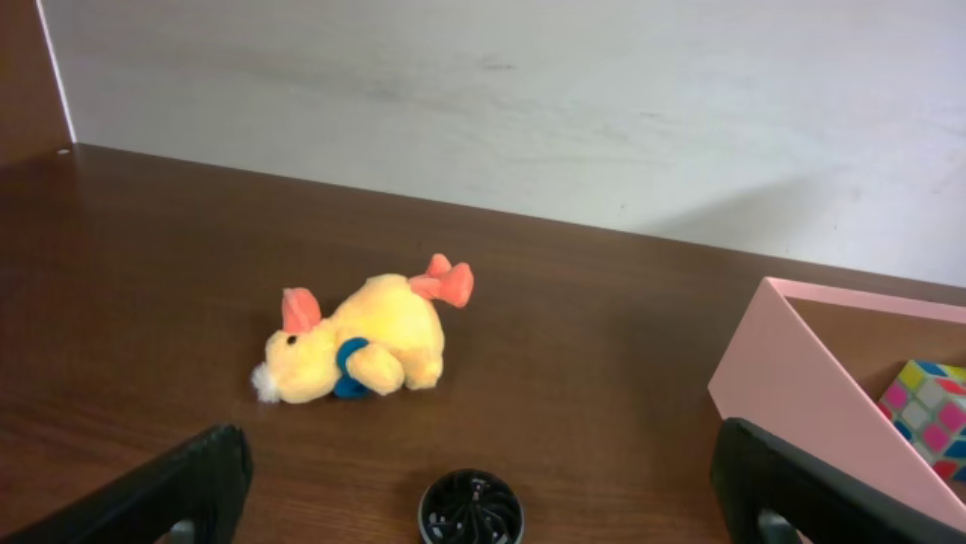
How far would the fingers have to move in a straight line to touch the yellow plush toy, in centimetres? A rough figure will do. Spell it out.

Twenty-two centimetres.

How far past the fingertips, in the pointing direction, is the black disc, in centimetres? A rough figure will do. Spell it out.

Nine centimetres.

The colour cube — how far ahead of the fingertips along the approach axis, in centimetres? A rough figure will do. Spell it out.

Nineteen centimetres.

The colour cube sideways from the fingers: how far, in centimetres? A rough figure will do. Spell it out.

Thirty centimetres to the right.

